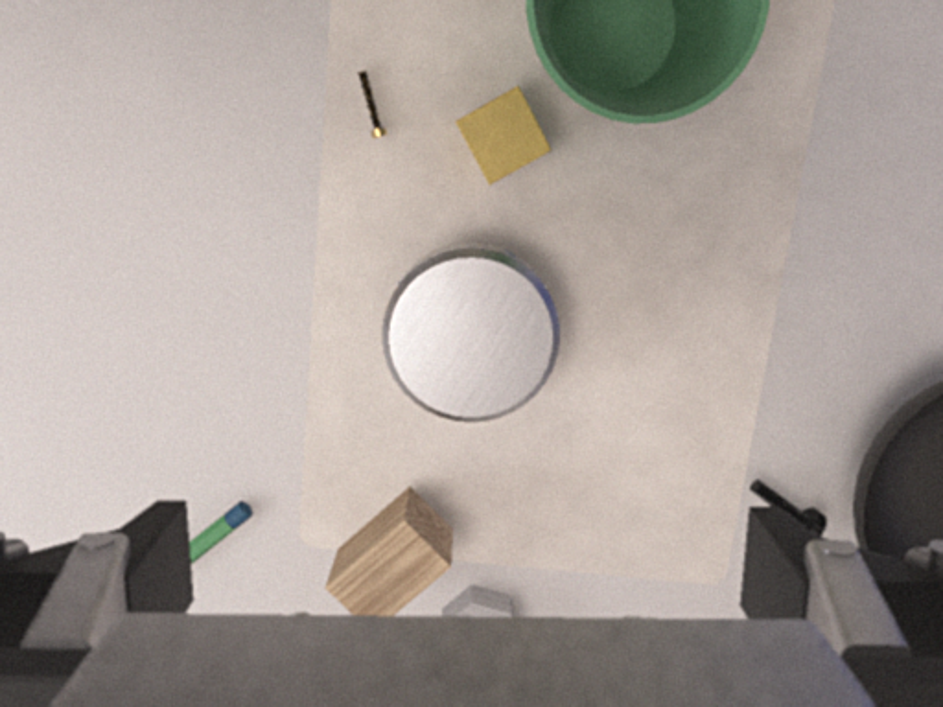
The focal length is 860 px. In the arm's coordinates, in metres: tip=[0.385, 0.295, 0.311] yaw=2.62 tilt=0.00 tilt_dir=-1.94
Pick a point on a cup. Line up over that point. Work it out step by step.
Cup: at (645, 52)
Spot straight below the gripper: (470, 289)
Error right in the image ≈ 0.082 m
Error up in the image ≈ 0.108 m
Image right, in the arm's axes = (cos(yaw), sin(yaw)) = (cos(2.62), sin(2.62)) = (-0.867, 0.498)
Image up, in the arm's axes = (-sin(yaw), cos(yaw)) = (-0.498, -0.867)
Move = error right × image right + error up × image up = 0.082 × (-0.867, 0.498) + 0.108 × (-0.498, -0.867) = (-0.125, -0.053) m
Goal = tip + move = (0.385, 0.295) + (-0.125, -0.053) = (0.260, 0.242) m
Length of the move = √((-0.125)² + (-0.053)²) = 0.136 m
Already lined up (within 0.02 m)? 0.136 ≥ 0.02, so no
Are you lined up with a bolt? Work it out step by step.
Bolt: at (371, 105)
Spot straight below the gripper: (470, 289)
Error right in the image ≈ -0.048 m
Error up in the image ≈ 0.083 m
Image right, in the arm's axes = (cos(yaw), sin(yaw)) = (cos(2.62), sin(2.62)) = (-0.867, 0.498)
Image up, in the arm's axes = (-sin(yaw), cos(yaw)) = (-0.498, -0.867)
Move = error right × image right + error up × image up = -0.048 × (-0.867, 0.498) + 0.083 × (-0.498, -0.867) = (0.000, -0.096) m
Goal = tip + move = (0.385, 0.295) + (0.000, -0.096) = (0.385, 0.199) m
Length of the move = √(0.000² + (-0.096)²) = 0.096 m
Lined up (within 0.02 m)? 0.096 ≥ 0.02, so no
